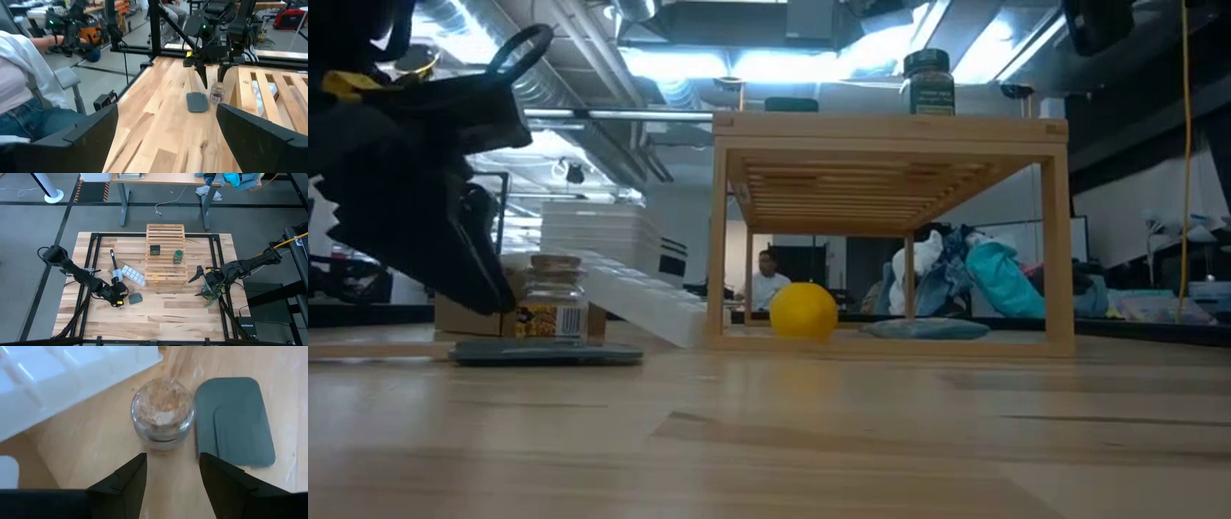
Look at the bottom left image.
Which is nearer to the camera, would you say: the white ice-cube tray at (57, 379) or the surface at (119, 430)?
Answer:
white ice-cube tray at (57, 379)
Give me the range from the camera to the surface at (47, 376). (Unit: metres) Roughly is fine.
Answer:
0.10
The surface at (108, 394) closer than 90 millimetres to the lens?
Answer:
No
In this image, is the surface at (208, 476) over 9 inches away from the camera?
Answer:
No
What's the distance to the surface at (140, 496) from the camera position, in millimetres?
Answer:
89
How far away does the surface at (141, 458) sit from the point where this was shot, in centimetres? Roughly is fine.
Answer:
9
